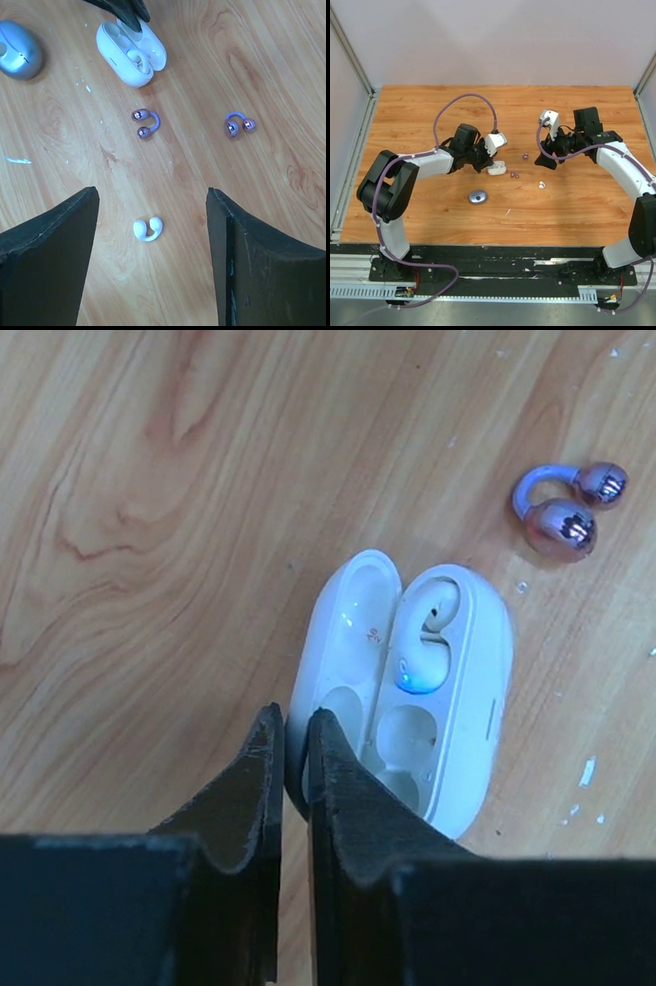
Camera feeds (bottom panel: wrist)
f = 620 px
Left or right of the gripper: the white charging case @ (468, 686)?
Right.
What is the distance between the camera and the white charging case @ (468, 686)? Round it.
14 centimeters.
